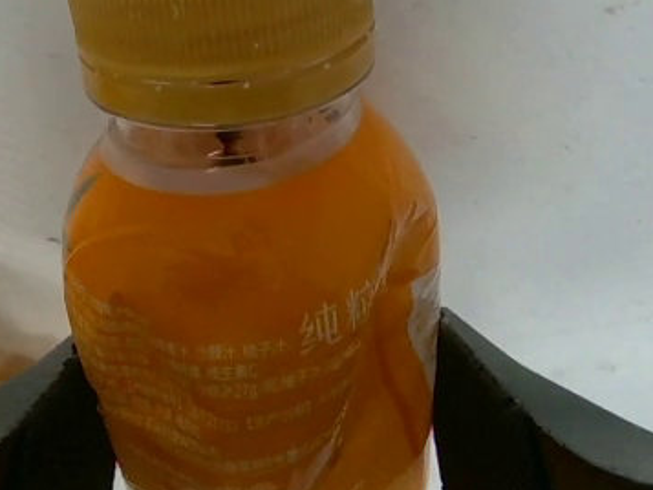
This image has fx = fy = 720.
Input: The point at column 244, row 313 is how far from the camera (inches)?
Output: 3.6 inches
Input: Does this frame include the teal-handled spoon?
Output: No
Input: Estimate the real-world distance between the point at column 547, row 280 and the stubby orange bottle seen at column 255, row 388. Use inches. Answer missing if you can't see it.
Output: 4.0 inches
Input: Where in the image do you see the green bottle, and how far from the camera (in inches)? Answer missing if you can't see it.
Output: missing
